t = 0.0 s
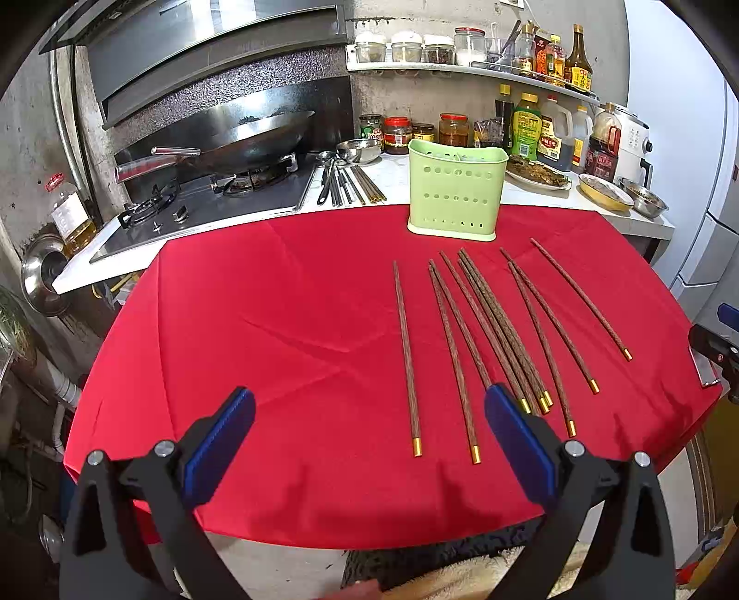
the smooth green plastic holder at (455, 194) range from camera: 368 mm
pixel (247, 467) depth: 206 mm
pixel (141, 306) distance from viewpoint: 362 mm
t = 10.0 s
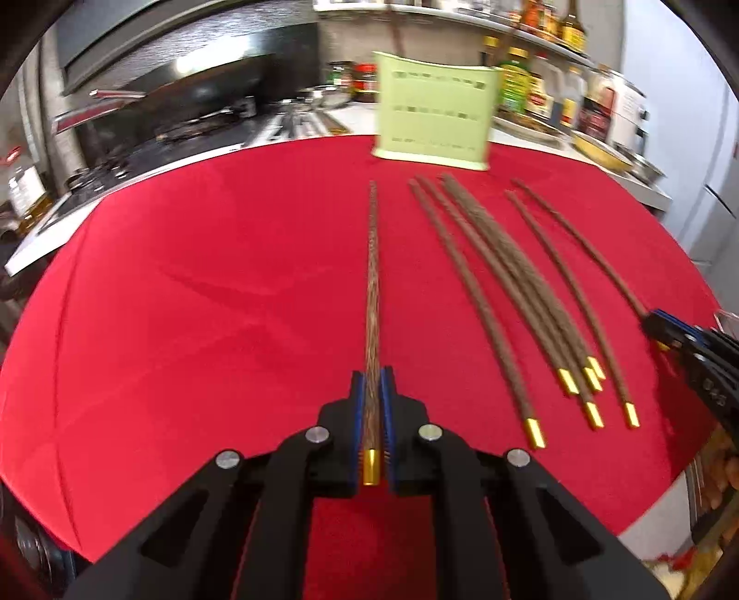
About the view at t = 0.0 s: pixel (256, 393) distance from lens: 259 mm
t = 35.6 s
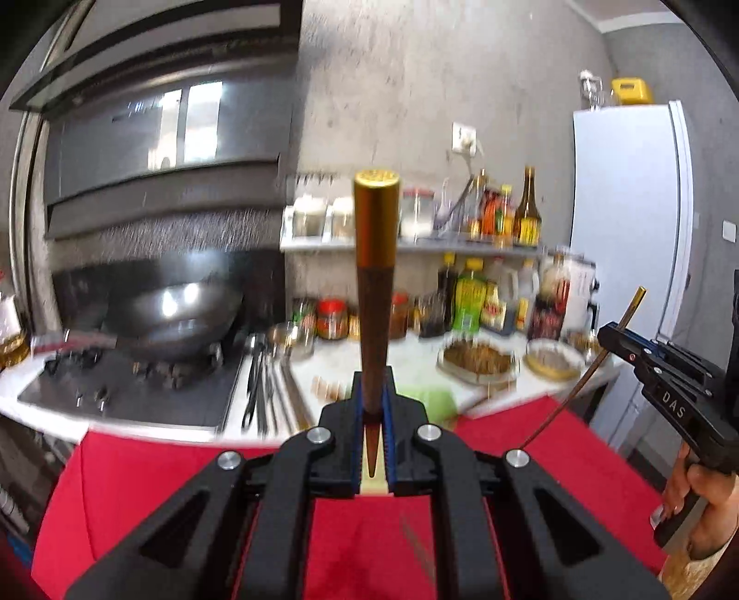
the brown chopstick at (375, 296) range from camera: 64 mm
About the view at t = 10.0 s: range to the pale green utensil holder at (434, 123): 264 mm
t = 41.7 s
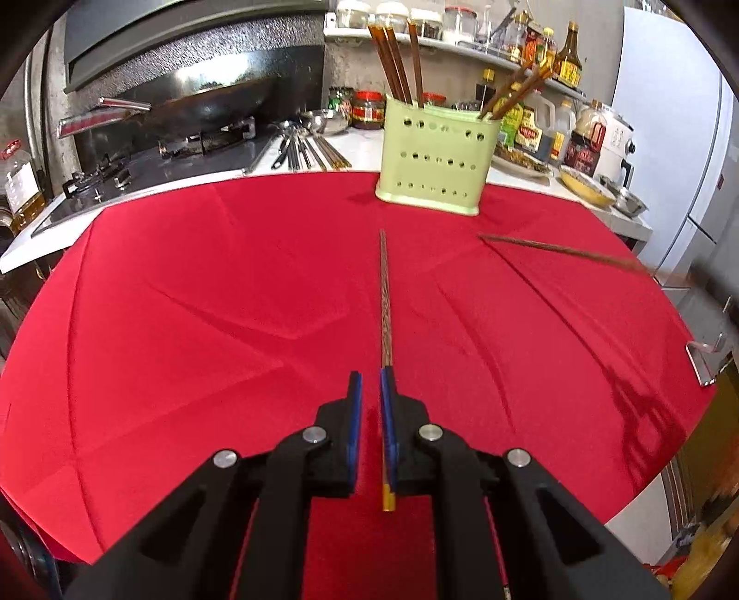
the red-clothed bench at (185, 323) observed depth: 195 mm
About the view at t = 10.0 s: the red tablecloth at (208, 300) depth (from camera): 167 mm
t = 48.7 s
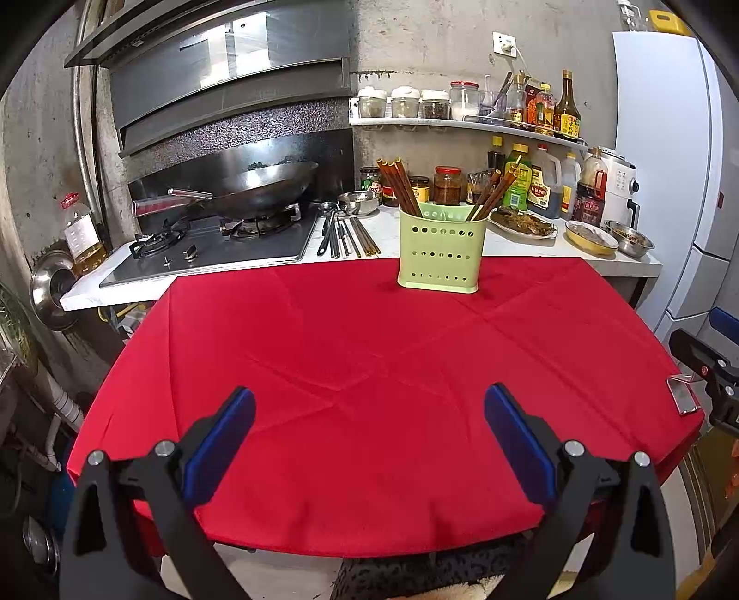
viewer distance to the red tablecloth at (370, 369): 348 mm
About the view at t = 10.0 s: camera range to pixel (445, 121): 260 mm
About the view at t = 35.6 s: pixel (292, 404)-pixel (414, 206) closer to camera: pixel (292, 404)
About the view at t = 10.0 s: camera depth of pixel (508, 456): 64 mm
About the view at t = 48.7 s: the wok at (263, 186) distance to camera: 561 mm
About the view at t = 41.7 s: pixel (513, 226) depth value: 341 mm
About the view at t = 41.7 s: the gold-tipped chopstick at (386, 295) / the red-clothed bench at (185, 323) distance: 167 mm
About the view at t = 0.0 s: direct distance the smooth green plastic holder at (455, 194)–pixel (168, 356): 444 mm
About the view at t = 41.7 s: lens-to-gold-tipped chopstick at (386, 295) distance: 232 mm
